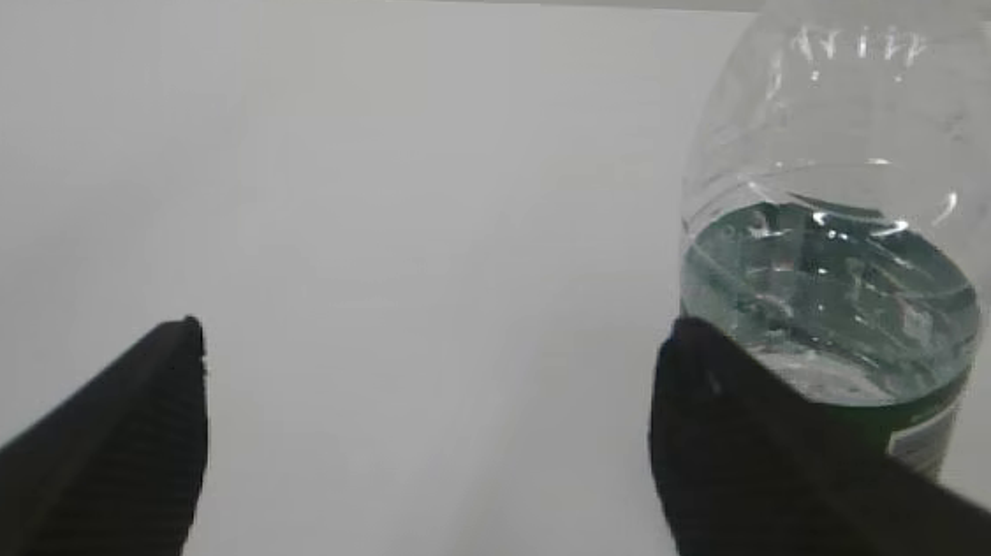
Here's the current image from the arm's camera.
<question>hand lined up w/ the bottle @ 836,187 to within 0.05 metres?</question>
<answer>no</answer>
<question>What's the approach-axis offset to the bottle @ 836,187 from the fingertips?</question>
<answer>0.042 metres</answer>
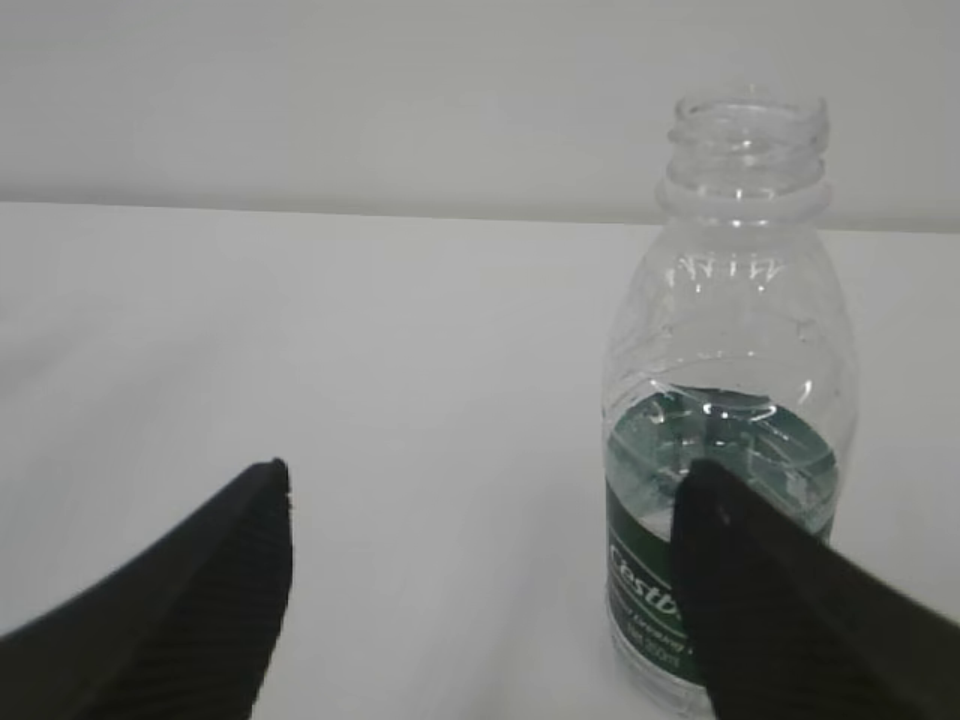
<question>hand lined up w/ the bottle @ 731,368 to within 0.03 metres?</question>
<answer>no</answer>
<question>What's the approach-axis offset to the bottle @ 731,368 from the fingertips?</question>
<answer>0.043 metres</answer>
